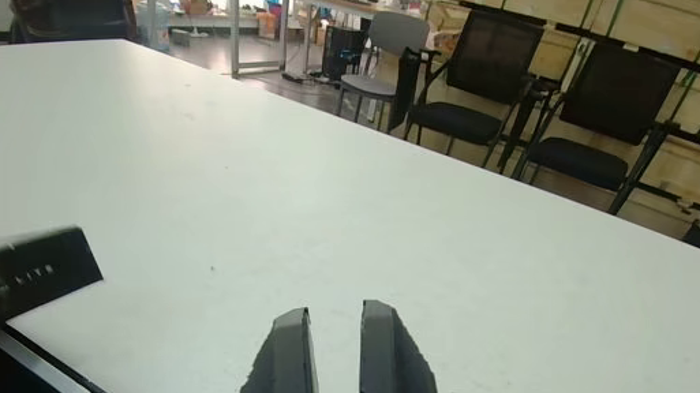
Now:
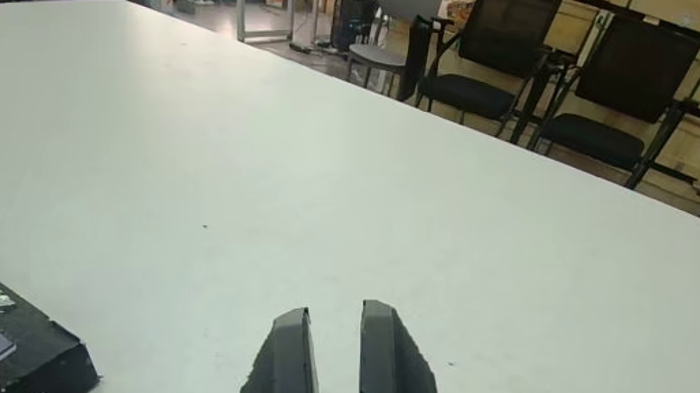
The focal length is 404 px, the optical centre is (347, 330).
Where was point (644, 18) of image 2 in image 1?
[624, 45]
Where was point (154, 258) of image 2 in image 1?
[167, 296]
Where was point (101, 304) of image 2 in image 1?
[120, 342]
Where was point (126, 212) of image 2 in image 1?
[138, 251]
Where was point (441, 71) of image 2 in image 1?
[430, 99]
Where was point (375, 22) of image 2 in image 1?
[366, 52]
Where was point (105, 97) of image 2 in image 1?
[113, 138]
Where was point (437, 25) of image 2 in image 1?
[425, 56]
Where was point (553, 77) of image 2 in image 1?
[538, 102]
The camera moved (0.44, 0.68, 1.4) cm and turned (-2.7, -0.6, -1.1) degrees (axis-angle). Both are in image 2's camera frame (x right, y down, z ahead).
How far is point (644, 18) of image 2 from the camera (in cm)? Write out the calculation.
Same point in image 1: (624, 45)
Lens distortion: too large to triangulate
Depth by eye ≈ 188.1 cm
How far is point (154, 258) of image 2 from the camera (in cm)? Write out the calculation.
Same point in image 1: (167, 296)
Lens distortion: small
Without the rotation = (167, 296) rotated by (2.7, 0.6, 1.1) degrees = (172, 274)
Parallax in x = 172 - 154 = 18 px
Pixels from centre = 172 - 347 = -175 px
Depth = (focal length · move right - pixels from centre · move ahead) / parallax = (404 · 0.44 - (-175) · 1.4) / 18 = (177.76 - (-245)) / 18 = 422.76 / 18 = 23.5 cm
